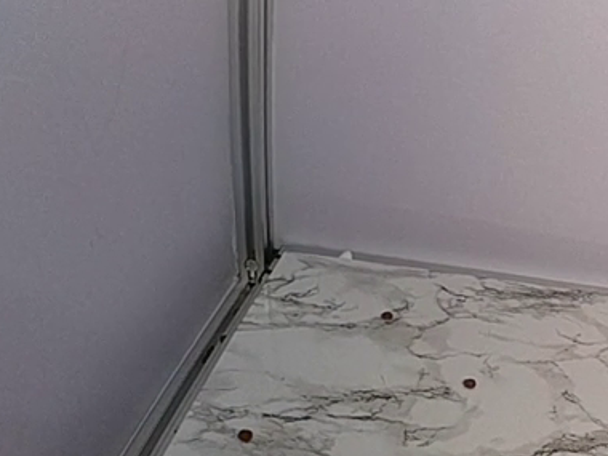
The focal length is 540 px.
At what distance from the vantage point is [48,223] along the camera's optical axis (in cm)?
27.0

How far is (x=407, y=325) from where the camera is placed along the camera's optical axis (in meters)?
0.41

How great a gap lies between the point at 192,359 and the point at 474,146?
30.5 centimetres

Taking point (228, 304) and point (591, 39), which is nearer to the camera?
point (591, 39)

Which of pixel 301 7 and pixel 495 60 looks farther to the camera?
pixel 301 7

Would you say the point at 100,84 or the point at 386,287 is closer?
the point at 100,84

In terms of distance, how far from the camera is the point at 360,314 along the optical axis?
1.390 feet

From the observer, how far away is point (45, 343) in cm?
27.1

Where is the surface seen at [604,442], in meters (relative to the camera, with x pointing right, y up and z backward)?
(0.191, -0.136, -0.289)

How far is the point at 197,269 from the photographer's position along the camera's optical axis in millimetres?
453

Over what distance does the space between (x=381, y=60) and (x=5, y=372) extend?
0.38 m

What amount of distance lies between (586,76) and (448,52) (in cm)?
12.2

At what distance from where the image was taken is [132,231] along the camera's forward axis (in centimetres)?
35.4

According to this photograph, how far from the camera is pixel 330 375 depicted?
36.0 cm

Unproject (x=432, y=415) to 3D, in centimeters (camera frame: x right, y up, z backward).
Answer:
(8.1, -11.9, -32.3)

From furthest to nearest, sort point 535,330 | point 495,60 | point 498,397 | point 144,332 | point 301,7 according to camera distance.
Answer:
point 301,7
point 495,60
point 535,330
point 144,332
point 498,397

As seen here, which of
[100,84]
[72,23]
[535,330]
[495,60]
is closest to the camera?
[72,23]

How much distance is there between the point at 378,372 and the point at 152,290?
0.17 m

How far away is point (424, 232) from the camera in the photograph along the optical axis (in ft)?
1.69

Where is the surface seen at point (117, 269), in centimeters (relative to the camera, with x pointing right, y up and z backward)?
(-12.2, -2.5, -33.9)

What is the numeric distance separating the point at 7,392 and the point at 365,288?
30.1cm

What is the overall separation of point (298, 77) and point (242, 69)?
5.2cm

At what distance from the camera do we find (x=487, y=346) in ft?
1.26
